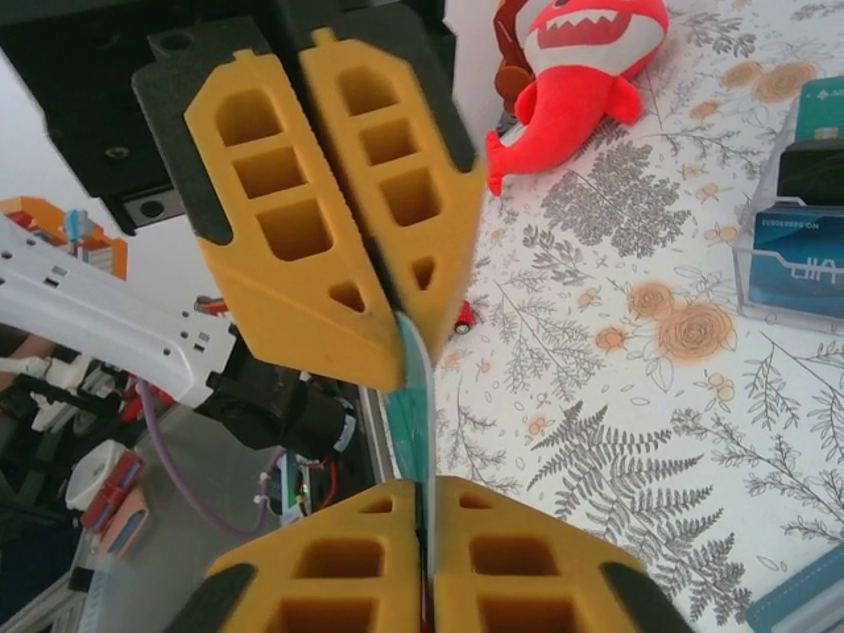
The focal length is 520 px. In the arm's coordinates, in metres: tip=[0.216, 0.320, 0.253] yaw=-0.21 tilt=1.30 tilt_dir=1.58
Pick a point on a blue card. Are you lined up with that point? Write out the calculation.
Blue card: at (805, 224)
Spot straight below the gripper: below the picture
Offset right in the picture ≈ 0.115 m
Offset up in the picture ≈ 0.185 m
Picture right, in the arm's axes = (cos(yaw), sin(yaw)) = (cos(-0.21), sin(-0.21)) = (0.978, -0.208)
Picture up, in the arm's axes = (-sin(yaw), cos(yaw)) = (0.208, 0.978)
Move = offset right × picture right + offset up × picture up = 0.115 × (0.978, -0.208) + 0.185 × (0.208, 0.978) = (0.151, 0.157) m
Goal = tip + move = (0.216, 0.320) + (0.151, 0.157) = (0.367, 0.477) m
Length of the move = √(0.151² + 0.157²) = 0.218 m
Lined up (within 0.02 m)? 0.218 ≥ 0.02, so no
